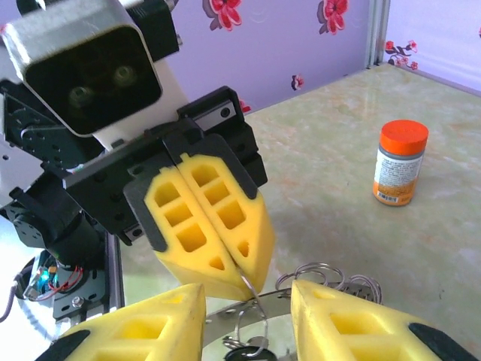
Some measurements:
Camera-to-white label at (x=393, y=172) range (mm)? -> 366 mm.
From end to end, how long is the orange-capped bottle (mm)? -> 114 mm.
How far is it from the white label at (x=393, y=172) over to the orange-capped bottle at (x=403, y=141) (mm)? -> 46 mm.
